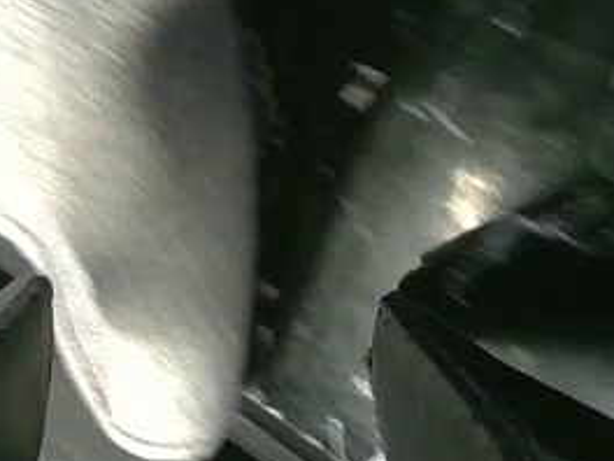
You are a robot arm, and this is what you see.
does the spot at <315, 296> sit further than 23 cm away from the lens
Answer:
No.
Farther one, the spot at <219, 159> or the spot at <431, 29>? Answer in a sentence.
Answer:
As for the spot at <219, 159> and the spot at <431, 29>, the farther away is the spot at <219, 159>.
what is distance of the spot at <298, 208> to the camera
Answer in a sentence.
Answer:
Relative to the camera, the spot at <298, 208> sits at a depth of 15.4 cm.
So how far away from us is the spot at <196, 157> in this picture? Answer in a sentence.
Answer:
In this image, the depth of the spot at <196, 157> is roughly 16.1 cm.
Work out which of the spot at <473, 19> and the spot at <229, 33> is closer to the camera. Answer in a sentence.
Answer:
In the comparison between the spot at <473, 19> and the spot at <229, 33>, the closer to the camera is the spot at <473, 19>.
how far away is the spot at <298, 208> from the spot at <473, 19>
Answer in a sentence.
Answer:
As the crow flies, the spot at <473, 19> to the spot at <298, 208> is 5.1 cm.
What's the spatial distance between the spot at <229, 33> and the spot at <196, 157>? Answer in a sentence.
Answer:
The Euclidean distance from the spot at <229, 33> to the spot at <196, 157> measures 2.8 cm.
